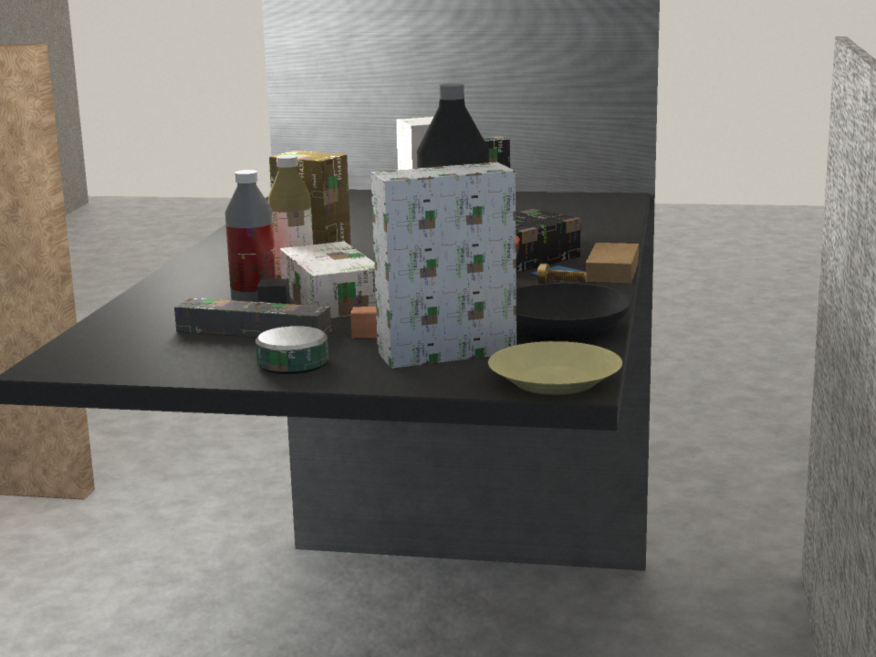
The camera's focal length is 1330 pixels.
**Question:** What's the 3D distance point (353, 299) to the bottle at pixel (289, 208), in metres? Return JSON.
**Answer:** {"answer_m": 0.21}

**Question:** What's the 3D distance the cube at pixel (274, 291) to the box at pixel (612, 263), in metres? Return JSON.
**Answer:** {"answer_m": 0.48}

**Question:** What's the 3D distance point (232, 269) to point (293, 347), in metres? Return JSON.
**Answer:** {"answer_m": 0.34}

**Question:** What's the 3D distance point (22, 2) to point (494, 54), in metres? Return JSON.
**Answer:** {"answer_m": 3.91}

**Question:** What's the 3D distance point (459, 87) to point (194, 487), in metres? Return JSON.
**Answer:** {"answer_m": 1.85}

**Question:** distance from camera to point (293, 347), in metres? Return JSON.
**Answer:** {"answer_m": 1.54}

